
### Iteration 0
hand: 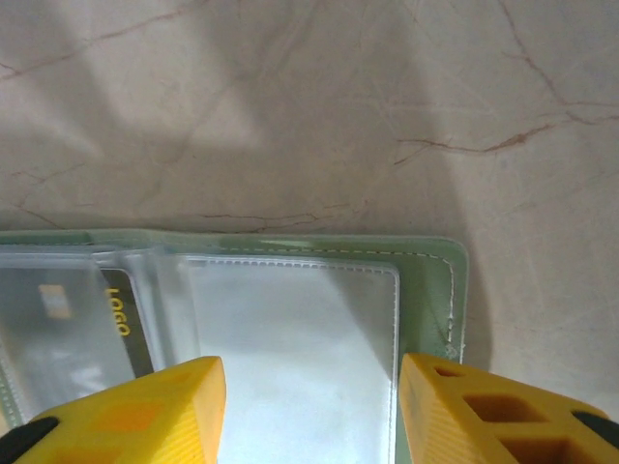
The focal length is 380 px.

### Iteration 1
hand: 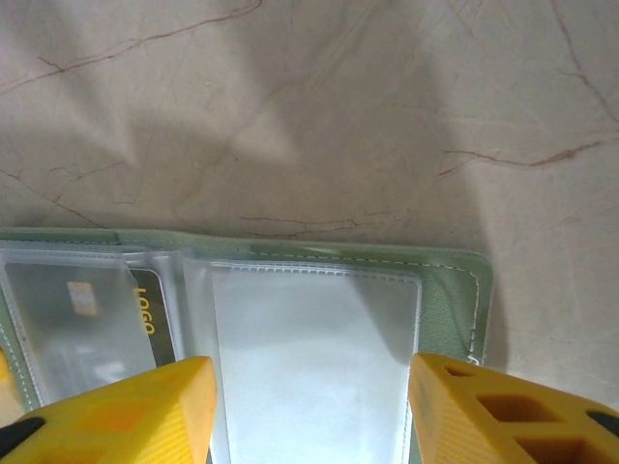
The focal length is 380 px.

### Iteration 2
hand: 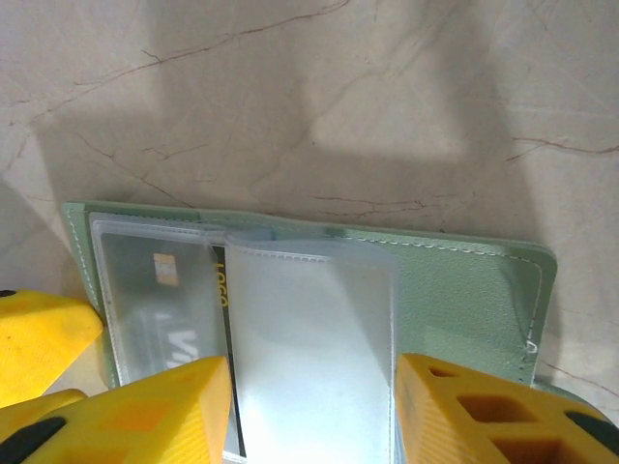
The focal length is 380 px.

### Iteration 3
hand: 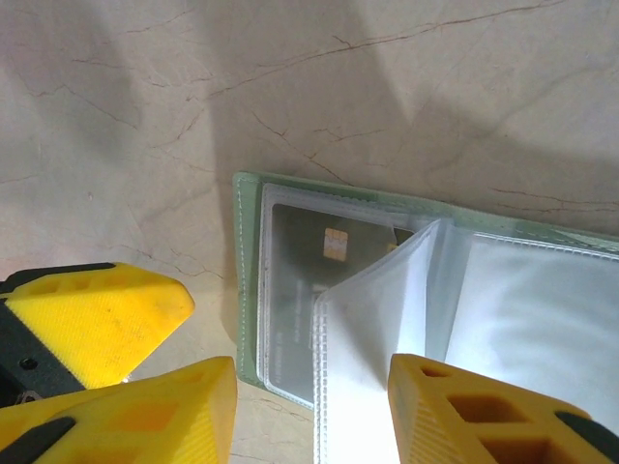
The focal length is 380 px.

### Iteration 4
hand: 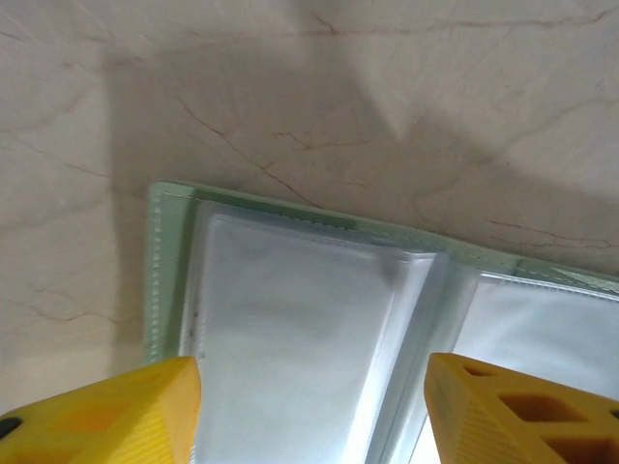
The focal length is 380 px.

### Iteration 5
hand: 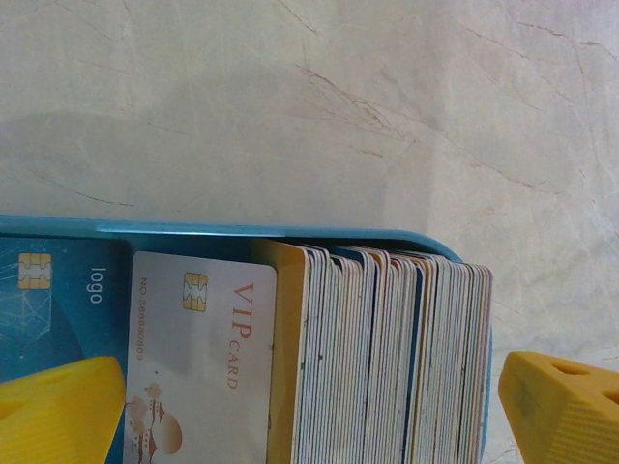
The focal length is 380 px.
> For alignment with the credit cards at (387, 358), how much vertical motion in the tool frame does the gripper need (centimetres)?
up: 0.5
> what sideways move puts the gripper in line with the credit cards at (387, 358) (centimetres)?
right: 1.8
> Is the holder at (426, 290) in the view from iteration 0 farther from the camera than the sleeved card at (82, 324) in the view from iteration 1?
No
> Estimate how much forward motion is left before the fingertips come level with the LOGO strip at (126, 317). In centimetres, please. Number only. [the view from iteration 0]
2.1
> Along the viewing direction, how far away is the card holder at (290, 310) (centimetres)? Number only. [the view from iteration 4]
10.6
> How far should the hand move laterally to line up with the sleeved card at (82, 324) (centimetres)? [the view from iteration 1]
left: 7.1
